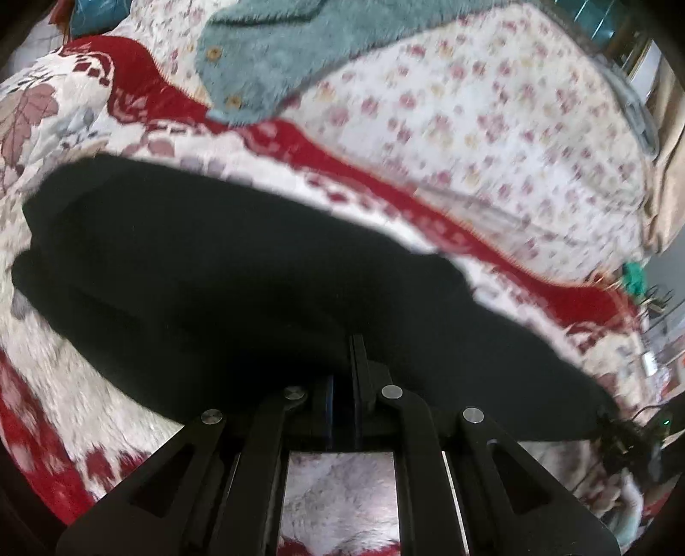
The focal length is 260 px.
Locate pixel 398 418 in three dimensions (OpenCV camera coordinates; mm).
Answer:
(17, 40, 66)

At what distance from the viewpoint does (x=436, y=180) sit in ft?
1.213

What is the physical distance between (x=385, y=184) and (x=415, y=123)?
0.115 m

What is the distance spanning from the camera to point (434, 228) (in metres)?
0.320

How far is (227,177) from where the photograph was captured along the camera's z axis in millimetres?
206

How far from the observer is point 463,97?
32.1 cm

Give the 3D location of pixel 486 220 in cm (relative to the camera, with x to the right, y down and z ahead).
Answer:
(25.2, -10.2, 39.2)

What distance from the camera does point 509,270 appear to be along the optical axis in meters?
0.365

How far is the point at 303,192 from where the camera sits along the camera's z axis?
0.796ft

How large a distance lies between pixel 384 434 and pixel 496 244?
46.0 centimetres

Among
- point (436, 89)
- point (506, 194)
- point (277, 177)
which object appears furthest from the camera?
point (506, 194)

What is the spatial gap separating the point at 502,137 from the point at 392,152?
0.211 meters

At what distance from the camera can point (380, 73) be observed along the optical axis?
1.019 feet

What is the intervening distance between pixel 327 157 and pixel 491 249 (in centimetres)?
29.9

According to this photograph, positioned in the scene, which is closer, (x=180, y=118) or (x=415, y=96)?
(x=180, y=118)

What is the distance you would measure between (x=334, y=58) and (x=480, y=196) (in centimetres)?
31.3

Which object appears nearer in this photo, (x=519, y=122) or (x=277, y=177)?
(x=277, y=177)

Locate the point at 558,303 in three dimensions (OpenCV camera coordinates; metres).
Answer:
(0.452, 0.050, 0.404)

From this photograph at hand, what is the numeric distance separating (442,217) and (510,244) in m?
0.175

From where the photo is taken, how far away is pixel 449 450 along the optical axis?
6.2 centimetres

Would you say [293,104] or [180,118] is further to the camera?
[293,104]

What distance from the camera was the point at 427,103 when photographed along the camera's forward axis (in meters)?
0.326

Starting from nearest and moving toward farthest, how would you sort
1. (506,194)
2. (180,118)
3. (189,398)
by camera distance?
(189,398)
(180,118)
(506,194)
